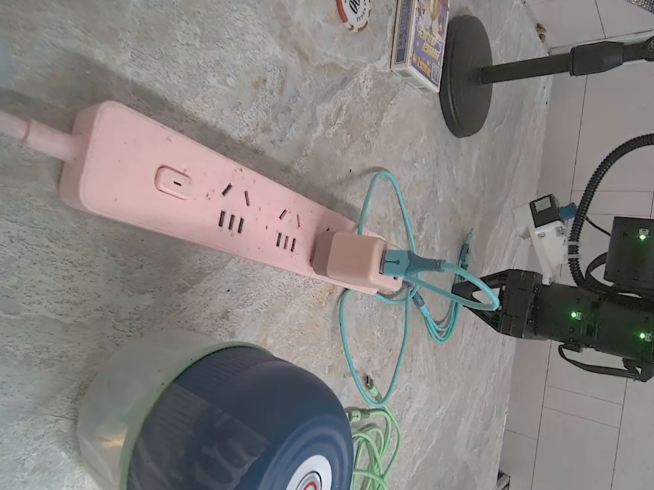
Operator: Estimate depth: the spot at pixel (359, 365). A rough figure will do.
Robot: Around 0.38 m
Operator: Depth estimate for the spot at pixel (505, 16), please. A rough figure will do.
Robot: Around 0.57 m
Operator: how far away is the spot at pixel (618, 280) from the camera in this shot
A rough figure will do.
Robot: Around 0.41 m
